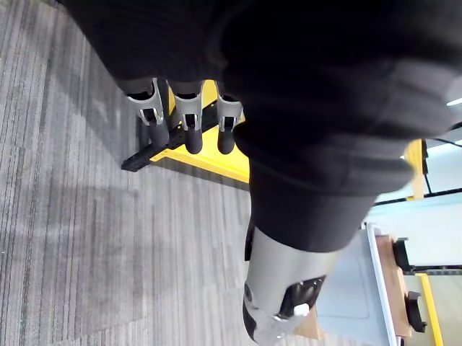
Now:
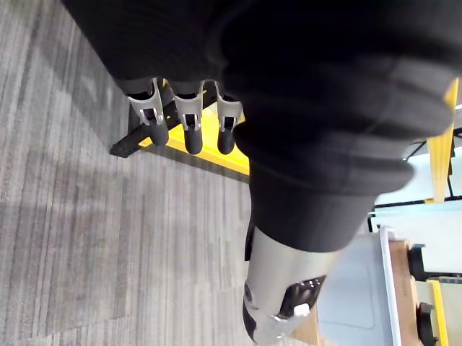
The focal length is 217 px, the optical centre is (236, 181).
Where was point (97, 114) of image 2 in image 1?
[109, 133]
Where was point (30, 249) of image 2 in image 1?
[57, 259]
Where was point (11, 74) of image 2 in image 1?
[33, 101]
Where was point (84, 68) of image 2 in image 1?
[95, 92]
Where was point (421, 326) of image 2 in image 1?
[410, 312]
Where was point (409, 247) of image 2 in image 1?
[394, 241]
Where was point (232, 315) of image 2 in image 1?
[238, 314]
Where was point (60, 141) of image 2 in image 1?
[79, 160]
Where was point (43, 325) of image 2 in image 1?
[72, 328]
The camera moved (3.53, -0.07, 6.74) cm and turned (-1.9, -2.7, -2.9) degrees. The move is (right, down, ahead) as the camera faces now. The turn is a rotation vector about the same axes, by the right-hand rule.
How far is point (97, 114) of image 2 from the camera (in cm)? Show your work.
Same point in image 1: (109, 133)
Lens distortion: small
Without the rotation = (109, 133) rotated by (1.9, 2.7, 2.9) degrees = (124, 121)
Parallax in x = 124 - 97 = 27 px
Pixels from centre = 124 - 236 = -112 px
Depth = (focal length · move right - pixels from centre · move ahead) / parallax = (217 · 3.53 - (-112) · 6.74) / 27 = (766.01 - (-754.88)) / 27 = 1520.89 / 27 = 56.3 cm
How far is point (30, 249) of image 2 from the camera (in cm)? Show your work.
Same point in image 1: (57, 259)
Lens distortion: small
Without the rotation = (57, 259) rotated by (1.9, 2.7, 2.9) degrees = (72, 240)
Parallax in x = 72 - 30 = 42 px
Pixels from centre = 72 - 236 = -164 px
Depth = (focal length · move right - pixels from centre · move ahead) / parallax = (217 · 3.53 - (-164) · 6.74) / 42 = (766.01 - (-1105.36)) / 42 = 1871.37 / 42 = 44.6 cm
